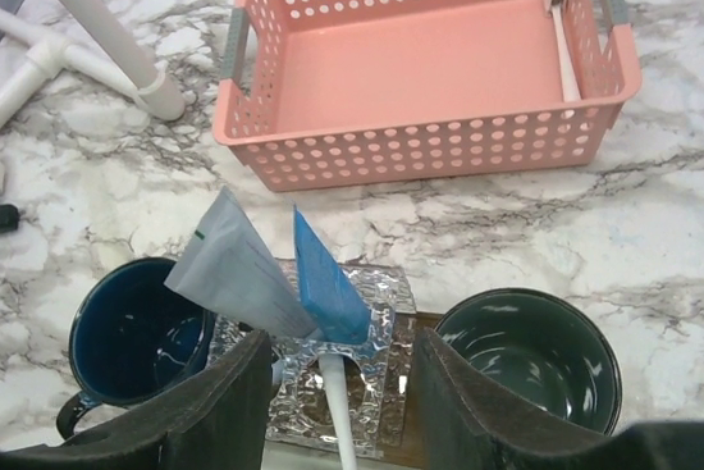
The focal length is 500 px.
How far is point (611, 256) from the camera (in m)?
0.360
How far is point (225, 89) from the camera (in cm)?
38.6
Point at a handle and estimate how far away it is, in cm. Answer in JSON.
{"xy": [81, 404], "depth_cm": 28.2}
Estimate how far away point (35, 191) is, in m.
0.508
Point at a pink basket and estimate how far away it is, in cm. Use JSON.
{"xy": [397, 73], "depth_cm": 46.3}
